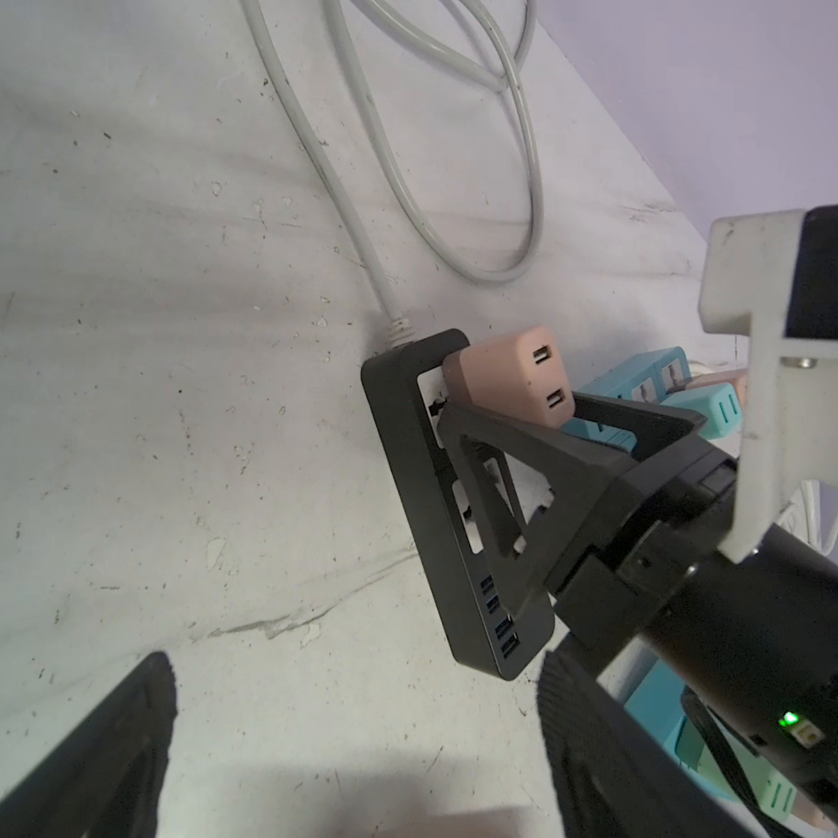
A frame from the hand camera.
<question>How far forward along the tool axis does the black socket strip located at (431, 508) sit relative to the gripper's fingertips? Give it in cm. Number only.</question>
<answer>12</answer>
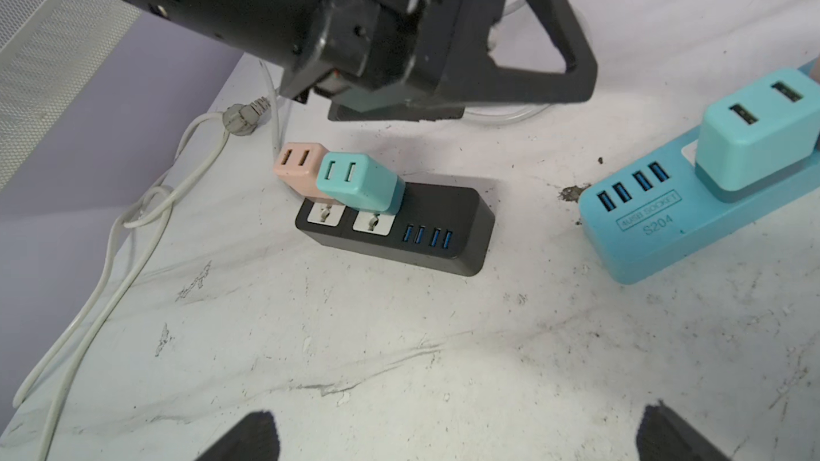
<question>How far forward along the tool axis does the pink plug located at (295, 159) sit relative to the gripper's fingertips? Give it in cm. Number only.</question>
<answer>20</answer>
